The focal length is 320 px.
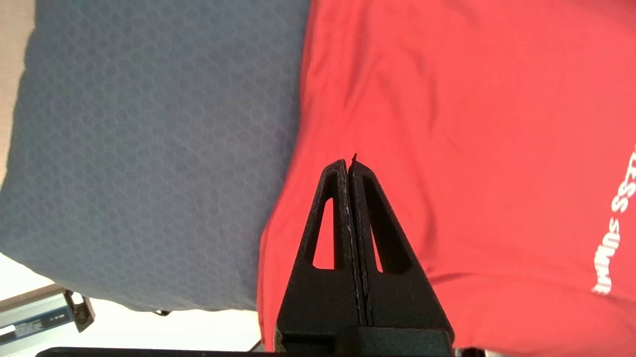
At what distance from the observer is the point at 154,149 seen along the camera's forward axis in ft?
0.60

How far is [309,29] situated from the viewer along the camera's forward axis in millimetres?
178

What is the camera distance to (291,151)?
188 millimetres

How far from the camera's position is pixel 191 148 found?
0.18 meters

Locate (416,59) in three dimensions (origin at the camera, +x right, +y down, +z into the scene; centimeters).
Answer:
(6.1, -7.8, 20.2)

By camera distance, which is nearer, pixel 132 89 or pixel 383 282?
pixel 383 282

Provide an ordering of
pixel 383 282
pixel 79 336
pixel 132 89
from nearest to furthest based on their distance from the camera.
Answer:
pixel 383 282, pixel 132 89, pixel 79 336

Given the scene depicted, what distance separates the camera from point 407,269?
0.284 ft

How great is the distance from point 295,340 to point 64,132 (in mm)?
194

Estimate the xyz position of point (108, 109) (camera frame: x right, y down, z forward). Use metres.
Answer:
(-0.120, -0.042, 0.183)

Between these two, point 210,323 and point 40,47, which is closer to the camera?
point 40,47

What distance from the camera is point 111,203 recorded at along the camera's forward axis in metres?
0.19

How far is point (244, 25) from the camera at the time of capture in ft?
0.59

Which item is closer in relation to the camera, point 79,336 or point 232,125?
point 232,125

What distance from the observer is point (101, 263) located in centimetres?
20.5

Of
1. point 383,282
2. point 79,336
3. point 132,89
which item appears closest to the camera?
point 383,282

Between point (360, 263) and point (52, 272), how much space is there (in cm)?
22.3

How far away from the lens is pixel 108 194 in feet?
0.63

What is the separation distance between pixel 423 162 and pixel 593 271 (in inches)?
6.52

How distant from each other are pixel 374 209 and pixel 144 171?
0.473 feet

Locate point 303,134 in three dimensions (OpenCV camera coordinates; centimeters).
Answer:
(-0.8, -2.7, 18.1)

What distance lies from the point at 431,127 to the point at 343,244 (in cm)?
15.1
